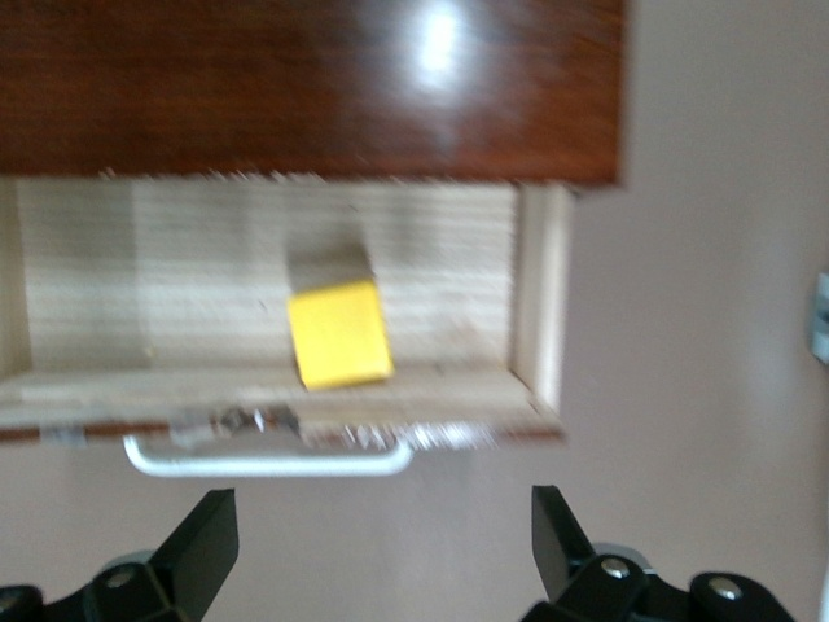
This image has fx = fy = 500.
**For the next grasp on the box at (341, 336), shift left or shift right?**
Left

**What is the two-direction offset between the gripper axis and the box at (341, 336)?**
1.2in to the left, 1.3in up

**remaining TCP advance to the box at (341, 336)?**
4.8in

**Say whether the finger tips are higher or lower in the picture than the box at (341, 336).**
Lower

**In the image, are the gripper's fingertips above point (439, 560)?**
Yes

